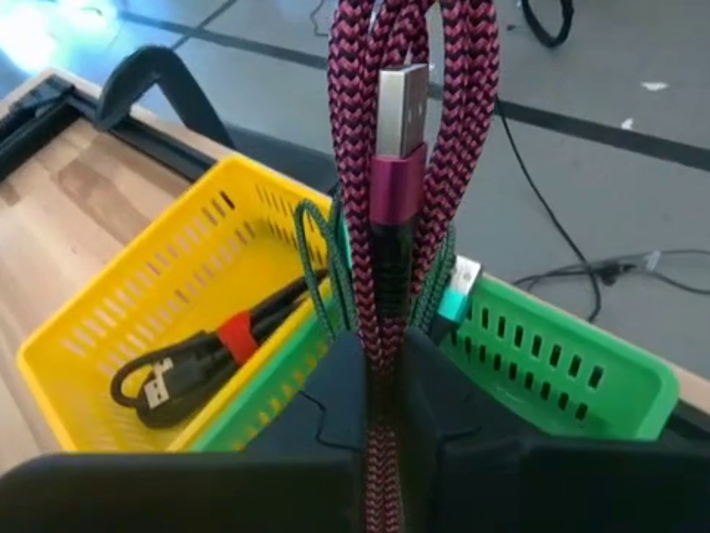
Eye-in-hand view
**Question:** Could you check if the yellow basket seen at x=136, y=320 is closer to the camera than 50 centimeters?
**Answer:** yes

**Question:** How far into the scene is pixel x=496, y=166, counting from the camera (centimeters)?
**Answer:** 141.2 centimeters

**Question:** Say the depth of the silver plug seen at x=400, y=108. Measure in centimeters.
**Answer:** 7.6 centimeters

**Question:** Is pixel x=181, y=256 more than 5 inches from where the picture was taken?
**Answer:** yes

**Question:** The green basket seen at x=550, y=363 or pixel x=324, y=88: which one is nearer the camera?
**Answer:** the green basket seen at x=550, y=363

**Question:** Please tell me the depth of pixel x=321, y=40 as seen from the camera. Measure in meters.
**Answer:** 2.115 meters

